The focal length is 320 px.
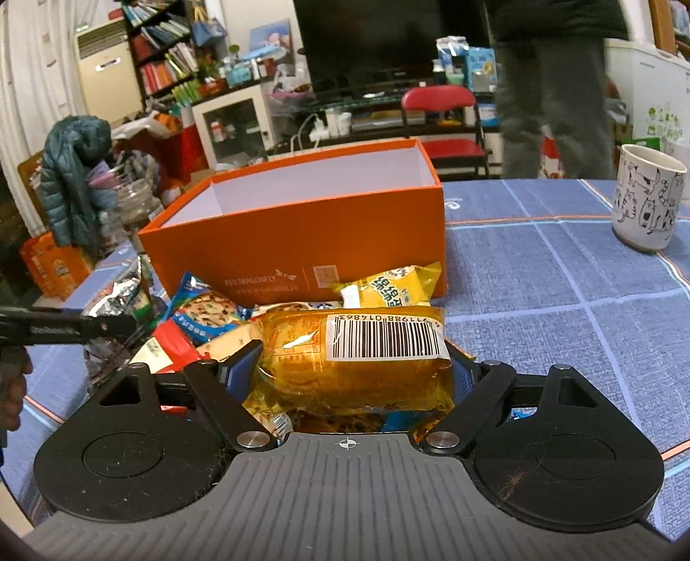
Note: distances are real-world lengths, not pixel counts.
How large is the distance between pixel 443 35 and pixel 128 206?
165.3cm

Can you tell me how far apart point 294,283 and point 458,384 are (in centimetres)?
19.8

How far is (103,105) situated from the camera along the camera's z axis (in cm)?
157.4

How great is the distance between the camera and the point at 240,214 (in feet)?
0.804

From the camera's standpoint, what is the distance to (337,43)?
1449 mm

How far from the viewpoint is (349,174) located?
38.1 cm

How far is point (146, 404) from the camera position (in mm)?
60

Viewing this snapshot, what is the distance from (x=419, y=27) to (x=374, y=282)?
1697mm

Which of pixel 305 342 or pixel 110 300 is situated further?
pixel 110 300

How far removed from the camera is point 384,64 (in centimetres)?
147.5

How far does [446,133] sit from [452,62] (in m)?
0.393

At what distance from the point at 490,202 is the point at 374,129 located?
1.189m

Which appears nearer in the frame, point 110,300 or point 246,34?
point 110,300

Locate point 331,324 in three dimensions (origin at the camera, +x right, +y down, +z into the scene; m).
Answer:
(-0.008, 0.020, 0.121)

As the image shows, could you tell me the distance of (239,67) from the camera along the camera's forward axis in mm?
1417

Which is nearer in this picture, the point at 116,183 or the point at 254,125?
the point at 116,183

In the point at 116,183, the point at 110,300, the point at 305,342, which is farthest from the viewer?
the point at 116,183

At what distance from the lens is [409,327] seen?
118mm

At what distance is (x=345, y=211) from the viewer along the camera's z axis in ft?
0.776

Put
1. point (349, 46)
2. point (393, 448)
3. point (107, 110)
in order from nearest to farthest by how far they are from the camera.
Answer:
point (393, 448) → point (349, 46) → point (107, 110)

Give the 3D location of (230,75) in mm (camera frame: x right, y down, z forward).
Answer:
(-667, -1072, 1438)

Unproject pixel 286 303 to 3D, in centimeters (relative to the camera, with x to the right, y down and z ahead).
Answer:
(-5.9, 2.9, 28.0)
